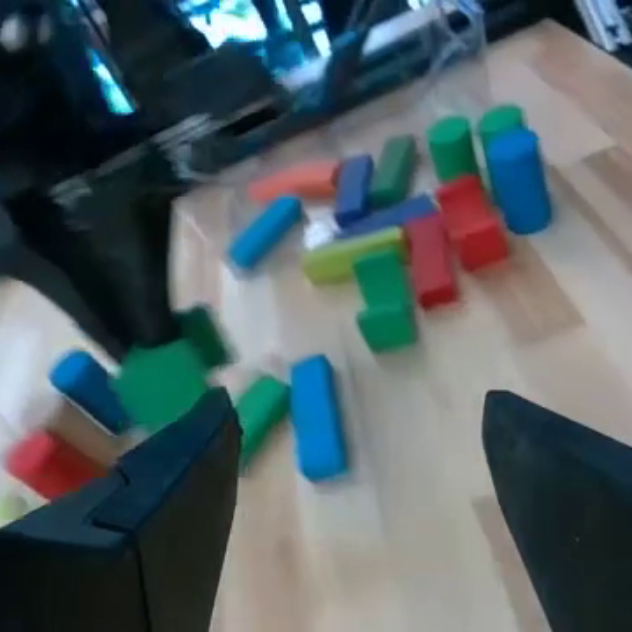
1. Which side of the red block located at column 48, row 464 needs a block so the green block located at column 160, row 387 can't slide sideways into it, right or left, from the camera's view?
Right.
2. Is the green block located at column 160, row 387 lost if only the left half of the frame is kept?
No.
3. If you had to point to where the red block located at column 48, row 464 isn't, would you point right or left of centre?
Right.
